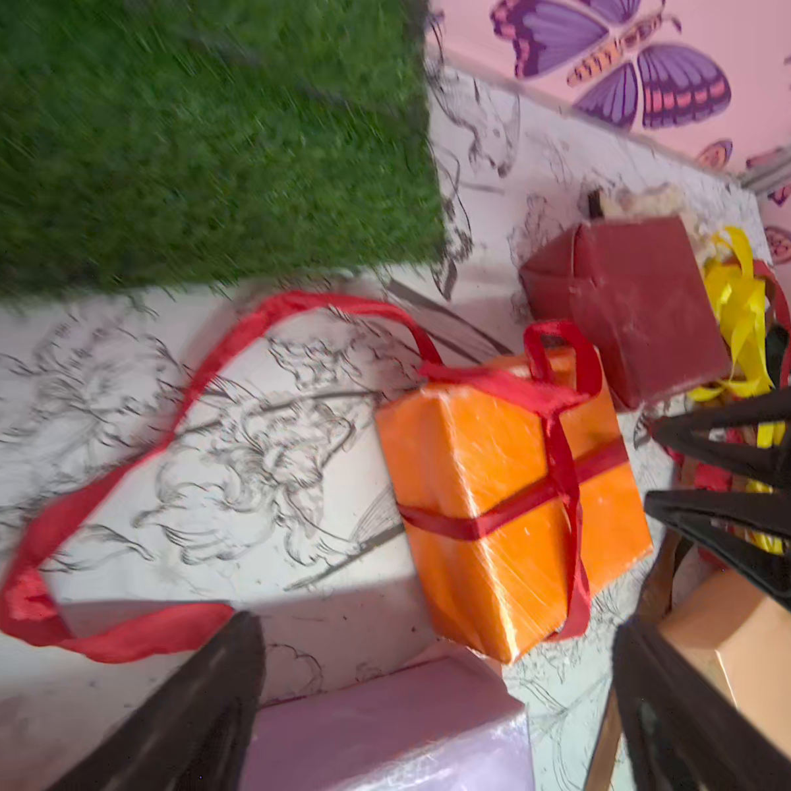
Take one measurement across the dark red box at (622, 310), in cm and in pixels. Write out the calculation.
Actual span ≈ 13.0 cm
Edges: (592, 222), (653, 399)
Span in the image = √((653 − 592)² + (399 − 222)²) = 187 px
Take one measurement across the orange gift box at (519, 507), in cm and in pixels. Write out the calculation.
Actual span ≈ 14.7 cm
Edges: (409, 540), (632, 474)
Span in the image = √((632 − 409)² + (540 − 474)²) = 233 px
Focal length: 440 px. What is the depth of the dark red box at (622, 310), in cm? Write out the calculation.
Distance = focal length × actual span / span in the image = 440 × 13.0 / 187 = 30.6 cm
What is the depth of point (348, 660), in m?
0.253
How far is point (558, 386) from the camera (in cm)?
25.6
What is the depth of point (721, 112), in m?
0.542
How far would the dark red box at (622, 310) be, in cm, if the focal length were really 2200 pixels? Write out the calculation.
Distance = focal length × actual span / span in the image = 2200 × 13.0 / 187 = 152.9 cm
